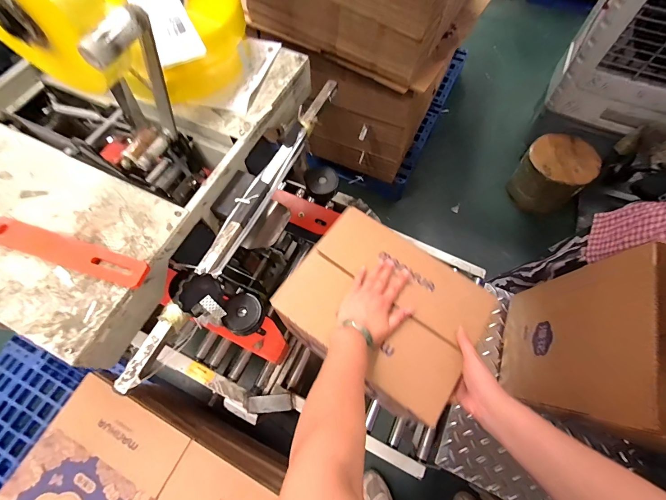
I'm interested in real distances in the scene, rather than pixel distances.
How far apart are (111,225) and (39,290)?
131mm

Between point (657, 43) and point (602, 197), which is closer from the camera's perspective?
point (657, 43)

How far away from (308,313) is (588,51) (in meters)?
1.544

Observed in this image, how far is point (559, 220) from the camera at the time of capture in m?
1.573

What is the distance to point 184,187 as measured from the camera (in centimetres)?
66.3

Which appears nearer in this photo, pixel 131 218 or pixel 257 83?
pixel 131 218

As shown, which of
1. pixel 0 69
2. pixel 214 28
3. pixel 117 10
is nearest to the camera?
pixel 117 10

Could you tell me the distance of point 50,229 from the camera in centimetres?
49.6

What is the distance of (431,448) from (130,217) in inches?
32.95

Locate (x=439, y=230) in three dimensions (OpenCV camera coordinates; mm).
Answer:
(572, -105, 1693)

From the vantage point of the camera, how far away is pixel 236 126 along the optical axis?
0.590 metres

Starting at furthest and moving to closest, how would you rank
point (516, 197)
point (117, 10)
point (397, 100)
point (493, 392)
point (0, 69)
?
point (516, 197) → point (397, 100) → point (0, 69) → point (493, 392) → point (117, 10)

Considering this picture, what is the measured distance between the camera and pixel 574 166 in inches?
58.06

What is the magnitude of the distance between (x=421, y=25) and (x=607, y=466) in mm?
946

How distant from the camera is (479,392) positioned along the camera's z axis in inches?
19.28

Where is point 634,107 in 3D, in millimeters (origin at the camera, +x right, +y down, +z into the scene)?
(1275, -601, 1338)

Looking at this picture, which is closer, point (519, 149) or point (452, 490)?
point (452, 490)

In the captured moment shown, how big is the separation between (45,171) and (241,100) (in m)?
0.366

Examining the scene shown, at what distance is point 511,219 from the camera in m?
1.781

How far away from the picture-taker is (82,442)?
2.516ft

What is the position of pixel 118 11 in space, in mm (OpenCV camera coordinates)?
(-228, -253, 337)

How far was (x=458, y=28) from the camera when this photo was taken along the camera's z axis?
1107mm

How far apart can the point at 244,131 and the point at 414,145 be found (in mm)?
1255
